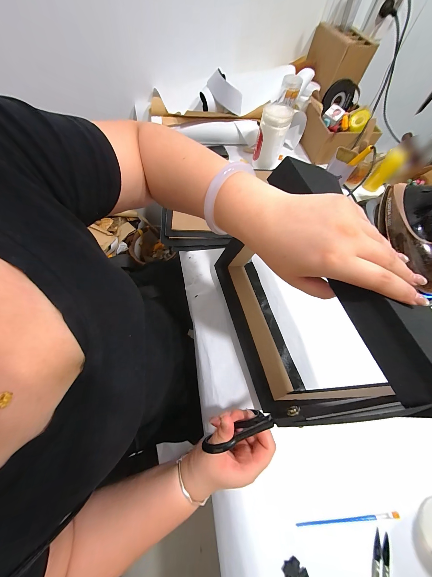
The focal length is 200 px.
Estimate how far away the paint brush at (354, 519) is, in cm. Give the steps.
Opposite edges: (296, 523), (399, 515)
Actual size parallel to the image plane ≈ 15.6 cm
Apparent size = √((399 − 296)² + (523 − 515)²) = 103 px
Depth = focal length × actual size ÷ apparent size = 200 × 15.6 ÷ 103 = 30.3 cm
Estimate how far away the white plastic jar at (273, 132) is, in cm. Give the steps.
Opposite edges: (281, 103), (261, 169)
Actual size parallel to the image plane ≈ 20.2 cm
Apparent size = √((281 − 261)² + (169 − 103)²) = 69 px
Depth = focal length × actual size ÷ apparent size = 200 × 20.2 ÷ 69 = 58.6 cm
